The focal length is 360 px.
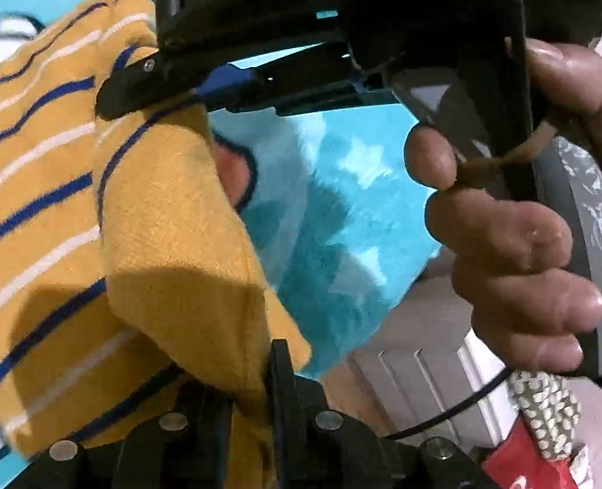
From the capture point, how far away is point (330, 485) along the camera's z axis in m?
0.065

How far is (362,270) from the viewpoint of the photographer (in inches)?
11.12

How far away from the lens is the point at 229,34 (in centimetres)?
8.5

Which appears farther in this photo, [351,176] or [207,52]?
[351,176]

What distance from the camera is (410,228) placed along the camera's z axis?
322 mm

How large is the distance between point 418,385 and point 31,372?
94.2 centimetres

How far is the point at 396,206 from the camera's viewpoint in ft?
1.048

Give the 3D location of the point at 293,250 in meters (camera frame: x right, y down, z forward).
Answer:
(-0.005, 0.004, 0.254)

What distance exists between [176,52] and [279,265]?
169 mm

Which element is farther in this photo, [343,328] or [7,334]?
[343,328]

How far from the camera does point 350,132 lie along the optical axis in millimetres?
312

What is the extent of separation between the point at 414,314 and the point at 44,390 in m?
0.955

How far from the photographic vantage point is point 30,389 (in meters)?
0.115

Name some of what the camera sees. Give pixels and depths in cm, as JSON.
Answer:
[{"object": "turquoise cartoon blanket", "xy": [340, 189], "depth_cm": 29.0}]

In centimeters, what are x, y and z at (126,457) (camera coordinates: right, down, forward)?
(-3.6, 4.6, 6.0)

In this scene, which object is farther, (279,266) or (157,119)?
(279,266)

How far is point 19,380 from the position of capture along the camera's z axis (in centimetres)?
11.4

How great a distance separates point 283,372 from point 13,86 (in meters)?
0.206
